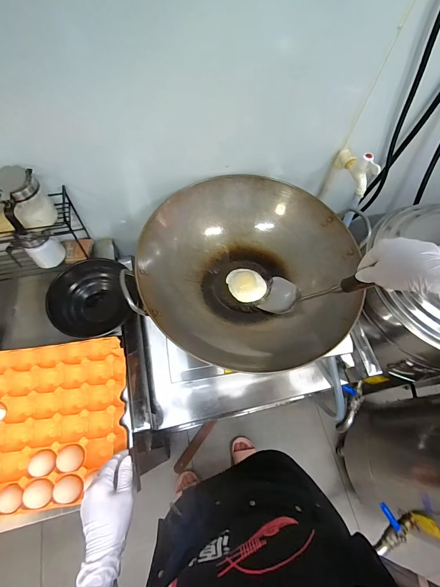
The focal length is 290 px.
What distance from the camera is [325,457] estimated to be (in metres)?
1.278

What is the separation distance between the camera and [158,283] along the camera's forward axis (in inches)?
23.65

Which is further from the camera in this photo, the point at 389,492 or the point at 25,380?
the point at 389,492

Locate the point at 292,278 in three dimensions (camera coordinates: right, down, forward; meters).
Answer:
(0.176, -0.037, 0.713)

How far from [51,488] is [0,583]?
3.347 ft

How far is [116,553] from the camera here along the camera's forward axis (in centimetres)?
37.4

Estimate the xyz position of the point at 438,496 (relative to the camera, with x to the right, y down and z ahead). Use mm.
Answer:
(610, 565, 816)

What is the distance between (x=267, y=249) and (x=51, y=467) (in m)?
0.637

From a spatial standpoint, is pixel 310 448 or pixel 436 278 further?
pixel 310 448

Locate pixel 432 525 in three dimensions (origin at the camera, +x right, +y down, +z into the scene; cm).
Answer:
(56.8, 62.0, 78.2)

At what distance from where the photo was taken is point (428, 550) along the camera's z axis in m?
1.126

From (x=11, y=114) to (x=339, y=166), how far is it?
76.6 centimetres

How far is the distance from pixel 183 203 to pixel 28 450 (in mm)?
583

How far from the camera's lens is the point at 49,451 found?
54.0 centimetres

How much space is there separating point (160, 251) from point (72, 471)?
1.469ft

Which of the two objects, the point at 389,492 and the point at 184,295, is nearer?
the point at 184,295

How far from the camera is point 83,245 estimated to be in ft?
2.402

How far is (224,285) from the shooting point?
0.706m

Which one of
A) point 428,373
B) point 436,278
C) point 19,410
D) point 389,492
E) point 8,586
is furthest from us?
point 8,586

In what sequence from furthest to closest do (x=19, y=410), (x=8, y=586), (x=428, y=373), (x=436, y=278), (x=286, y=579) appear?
(x=8, y=586) → (x=428, y=373) → (x=19, y=410) → (x=286, y=579) → (x=436, y=278)

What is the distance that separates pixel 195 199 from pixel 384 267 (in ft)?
1.480

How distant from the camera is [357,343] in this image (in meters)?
0.748

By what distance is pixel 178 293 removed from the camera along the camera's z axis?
63.7 cm
